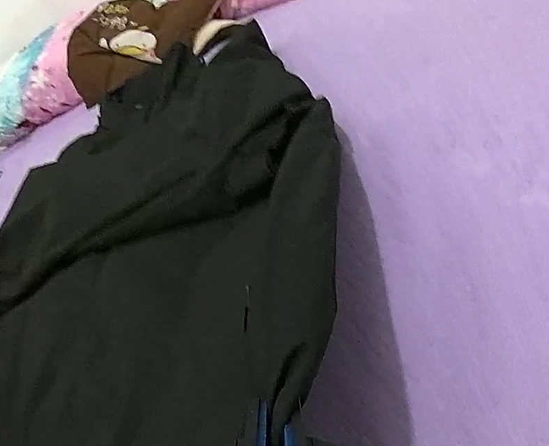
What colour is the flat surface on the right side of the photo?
The surface on the right is light purple.

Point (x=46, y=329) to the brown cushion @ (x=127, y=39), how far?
748 mm

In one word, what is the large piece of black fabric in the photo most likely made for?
Wearing

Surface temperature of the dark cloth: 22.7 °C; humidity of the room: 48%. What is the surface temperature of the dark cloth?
22.7 °C

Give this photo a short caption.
Dark garment on a purple surface

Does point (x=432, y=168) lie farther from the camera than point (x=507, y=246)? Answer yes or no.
yes

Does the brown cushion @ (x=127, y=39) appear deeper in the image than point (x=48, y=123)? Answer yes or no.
no

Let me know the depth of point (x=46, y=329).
383 mm

